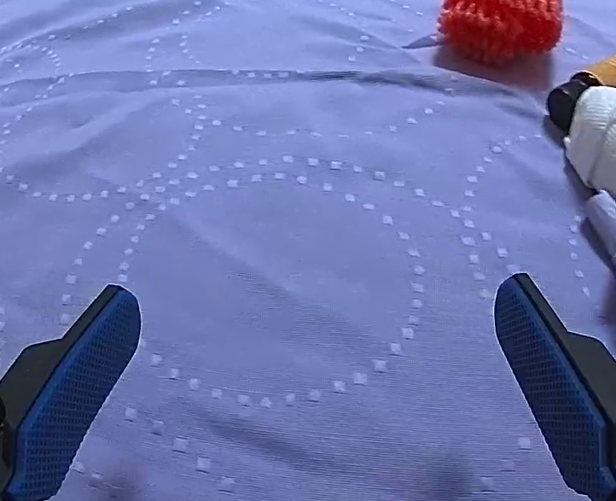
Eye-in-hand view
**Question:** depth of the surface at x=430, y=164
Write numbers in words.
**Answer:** twenty centimetres

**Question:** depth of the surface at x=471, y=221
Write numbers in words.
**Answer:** eighteen centimetres

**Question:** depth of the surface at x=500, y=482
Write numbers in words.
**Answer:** thirteen centimetres

